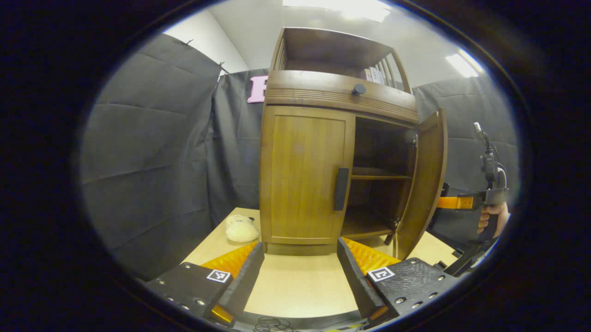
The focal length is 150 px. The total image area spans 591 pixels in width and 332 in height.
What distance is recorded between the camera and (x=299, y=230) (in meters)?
0.50

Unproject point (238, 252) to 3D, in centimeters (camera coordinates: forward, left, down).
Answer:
(11.6, 5.6, 9.5)

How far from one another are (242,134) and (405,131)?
1141mm

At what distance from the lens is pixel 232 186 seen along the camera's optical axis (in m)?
1.15

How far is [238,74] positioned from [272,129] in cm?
131.7

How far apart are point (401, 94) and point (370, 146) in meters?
0.46

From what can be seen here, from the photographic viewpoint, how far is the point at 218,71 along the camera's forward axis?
104.0 centimetres

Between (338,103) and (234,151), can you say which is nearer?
(338,103)

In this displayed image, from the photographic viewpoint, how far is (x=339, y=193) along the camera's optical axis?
45.0 cm

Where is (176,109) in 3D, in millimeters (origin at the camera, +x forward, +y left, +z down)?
(702, 829, -467)

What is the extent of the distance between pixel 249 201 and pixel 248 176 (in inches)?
9.55

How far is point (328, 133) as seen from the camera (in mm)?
442

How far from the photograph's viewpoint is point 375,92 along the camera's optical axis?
417 mm

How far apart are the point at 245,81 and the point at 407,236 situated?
176.9 cm

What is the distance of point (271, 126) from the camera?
1.398 feet

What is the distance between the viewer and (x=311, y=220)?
1.621ft

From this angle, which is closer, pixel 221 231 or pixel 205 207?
pixel 221 231

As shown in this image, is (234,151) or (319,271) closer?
(319,271)

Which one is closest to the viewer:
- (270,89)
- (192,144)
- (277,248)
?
(270,89)

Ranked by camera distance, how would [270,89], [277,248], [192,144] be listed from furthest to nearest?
[192,144] → [277,248] → [270,89]

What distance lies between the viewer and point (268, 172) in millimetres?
454

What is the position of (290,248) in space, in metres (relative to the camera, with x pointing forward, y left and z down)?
(0.621, 0.024, 0.446)

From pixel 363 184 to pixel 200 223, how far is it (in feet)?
4.21
